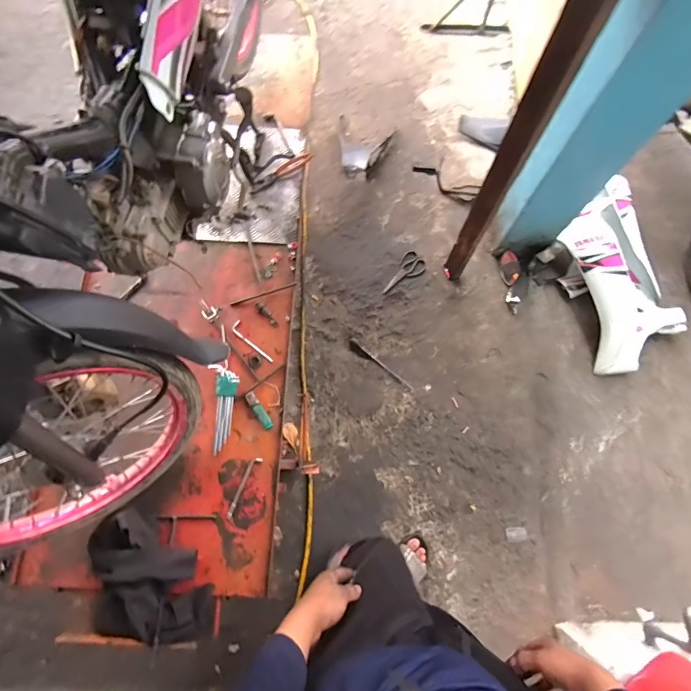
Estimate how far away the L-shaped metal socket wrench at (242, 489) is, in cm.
93.2
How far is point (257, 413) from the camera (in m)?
0.963
